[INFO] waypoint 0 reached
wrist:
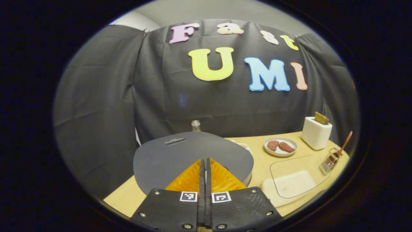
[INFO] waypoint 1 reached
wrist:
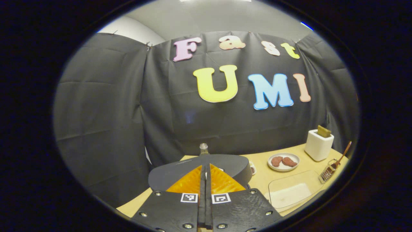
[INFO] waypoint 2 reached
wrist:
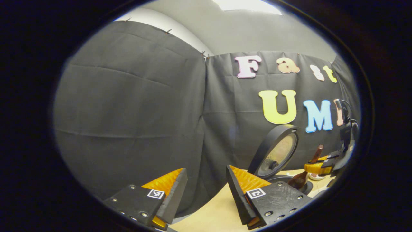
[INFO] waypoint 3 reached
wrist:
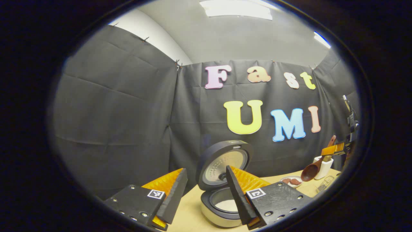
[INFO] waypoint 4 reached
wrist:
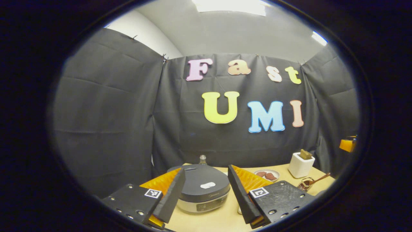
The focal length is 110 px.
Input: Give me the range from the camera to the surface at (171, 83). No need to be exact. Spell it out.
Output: One thousand one hundred seventeen millimetres
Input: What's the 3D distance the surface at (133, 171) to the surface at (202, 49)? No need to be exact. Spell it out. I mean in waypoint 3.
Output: Three thousand six hundred sixty-seven millimetres
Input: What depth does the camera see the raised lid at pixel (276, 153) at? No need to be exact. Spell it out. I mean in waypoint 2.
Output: Two hundred ninety-one millimetres
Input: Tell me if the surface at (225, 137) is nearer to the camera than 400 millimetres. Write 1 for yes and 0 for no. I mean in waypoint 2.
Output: 0
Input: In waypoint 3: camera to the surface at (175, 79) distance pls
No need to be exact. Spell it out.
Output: One thousand two hundred eleven millimetres
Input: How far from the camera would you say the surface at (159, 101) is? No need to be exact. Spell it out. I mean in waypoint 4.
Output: One thousand sixty-three millimetres
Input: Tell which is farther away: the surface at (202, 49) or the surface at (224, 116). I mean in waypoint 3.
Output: The surface at (202, 49)
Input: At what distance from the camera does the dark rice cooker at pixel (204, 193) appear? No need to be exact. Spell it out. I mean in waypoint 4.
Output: Two hundred forty-four millimetres
